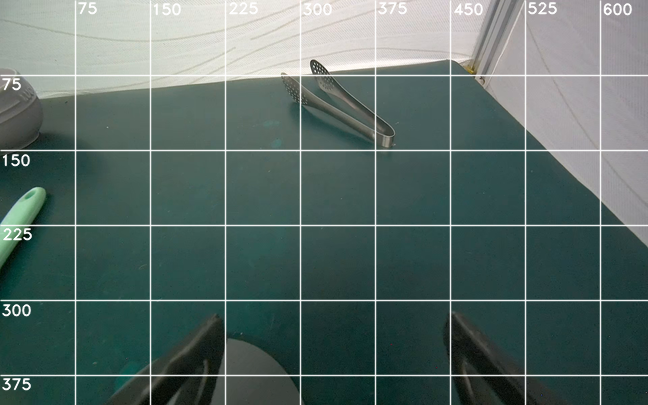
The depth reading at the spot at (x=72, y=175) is 26.5 cm.
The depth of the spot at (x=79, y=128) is 32.4 cm.
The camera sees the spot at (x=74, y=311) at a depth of 17.3 cm.
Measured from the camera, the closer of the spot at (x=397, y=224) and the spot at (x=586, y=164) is the spot at (x=397, y=224).
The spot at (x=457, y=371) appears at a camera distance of 8.7 cm.
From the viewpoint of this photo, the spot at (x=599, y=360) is 14.2 cm away.
